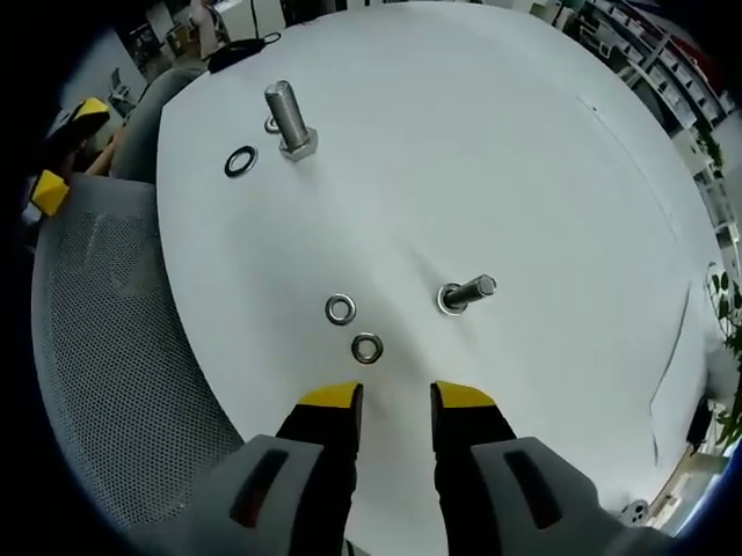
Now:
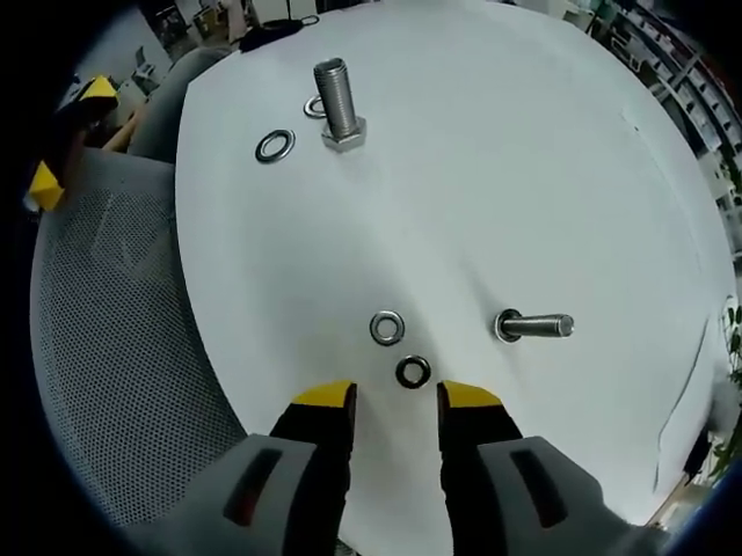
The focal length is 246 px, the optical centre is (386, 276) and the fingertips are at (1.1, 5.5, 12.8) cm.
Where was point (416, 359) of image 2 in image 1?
[369, 336]
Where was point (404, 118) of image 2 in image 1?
[351, 125]
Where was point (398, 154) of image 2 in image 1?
[346, 158]
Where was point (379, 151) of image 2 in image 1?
[331, 157]
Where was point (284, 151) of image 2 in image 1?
[249, 165]
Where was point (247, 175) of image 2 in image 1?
[218, 189]
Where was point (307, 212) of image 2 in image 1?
[270, 217]
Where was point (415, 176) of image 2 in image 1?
[361, 176]
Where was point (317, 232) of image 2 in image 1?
[278, 233]
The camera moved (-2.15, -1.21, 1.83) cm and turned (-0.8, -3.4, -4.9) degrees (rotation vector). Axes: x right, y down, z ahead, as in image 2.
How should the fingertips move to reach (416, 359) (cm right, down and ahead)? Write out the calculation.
Match in image 1: (369, 336)
Lens distortion: small
With the camera's turn undone = (369, 336) rotated by (0.8, 3.4, 4.9) degrees = (379, 331)
Disparity in x = 379 − 416 = -37 px
Pixels from centre = 379 − 386 = -7 px
Depth = (focal length × move right − pixels from centre × move ahead) / disparity = (246 × (-2.15) − (-7) × 1.83) / (-37) = (-528.9 − (-12.81)) / (-37) = -516.09 / (-37) = 13.9 cm
Right of the camera ≈ 1.8 cm
Down from the camera ≈ 4.9 cm
From the fingertips = (right, down, depth) − fingertips = (1.8, 4.9, 13.9) − (1.1, 5.5, 12.8) = (0.7, -0.6, 1.1) cm
Between the fingers? maybe
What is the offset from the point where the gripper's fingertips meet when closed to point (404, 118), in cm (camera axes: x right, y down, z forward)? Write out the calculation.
Match in image 1: (351, 125)
Lens distortion: too large to triangulate
Estimated depth ≈ 16.3 cm
Right of the camera ≈ 1.4 cm
Down from the camera ≈ -12.4 cm
From the fingertips = (right, down, depth) − fingertips = (1.4, -12.4, 16.3) − (1.1, 5.5, 12.8) = (0.3, -17.9, 3.5) cm
Between the fingers? no
